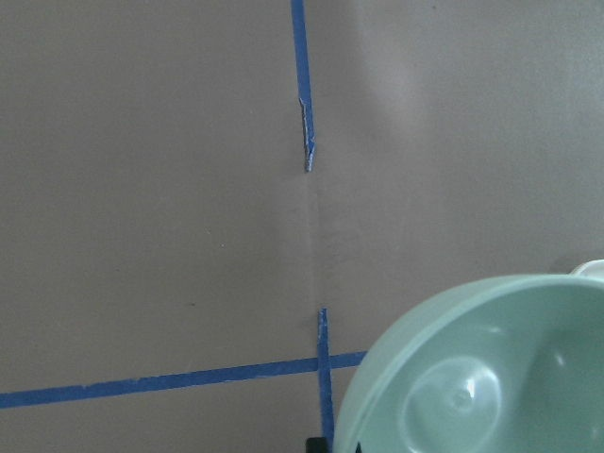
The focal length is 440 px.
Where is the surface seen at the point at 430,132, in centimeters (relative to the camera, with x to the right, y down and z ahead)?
(10.6, -8.0, 36.4)

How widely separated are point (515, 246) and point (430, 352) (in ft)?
0.76

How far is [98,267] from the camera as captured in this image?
30.9cm

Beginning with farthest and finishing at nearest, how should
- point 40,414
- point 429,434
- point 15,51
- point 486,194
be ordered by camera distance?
1. point 486,194
2. point 15,51
3. point 40,414
4. point 429,434

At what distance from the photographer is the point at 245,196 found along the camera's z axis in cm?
33.2

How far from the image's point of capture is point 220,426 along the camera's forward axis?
0.31 metres

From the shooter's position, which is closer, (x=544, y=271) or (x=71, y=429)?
(x=71, y=429)

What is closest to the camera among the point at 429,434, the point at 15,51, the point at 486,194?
the point at 429,434

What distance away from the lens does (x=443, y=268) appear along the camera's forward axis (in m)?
0.35

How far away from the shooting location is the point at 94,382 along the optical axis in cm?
30.1

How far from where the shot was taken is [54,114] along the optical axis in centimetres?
31.3

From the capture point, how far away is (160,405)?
307 millimetres

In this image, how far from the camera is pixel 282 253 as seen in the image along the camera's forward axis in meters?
0.33

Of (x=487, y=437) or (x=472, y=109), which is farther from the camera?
(x=472, y=109)

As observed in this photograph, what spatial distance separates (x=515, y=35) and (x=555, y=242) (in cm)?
18.6

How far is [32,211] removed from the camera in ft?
1.00

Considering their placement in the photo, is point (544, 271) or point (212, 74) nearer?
point (212, 74)

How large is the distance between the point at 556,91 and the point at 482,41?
8.1cm

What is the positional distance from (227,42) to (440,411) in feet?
0.97

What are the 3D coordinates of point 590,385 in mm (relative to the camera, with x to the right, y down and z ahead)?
(117, 64, 177)

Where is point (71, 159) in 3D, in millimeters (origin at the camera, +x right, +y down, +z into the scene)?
(-165, -49, 312)

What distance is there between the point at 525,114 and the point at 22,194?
15.91 inches

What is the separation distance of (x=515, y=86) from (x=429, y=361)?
304mm
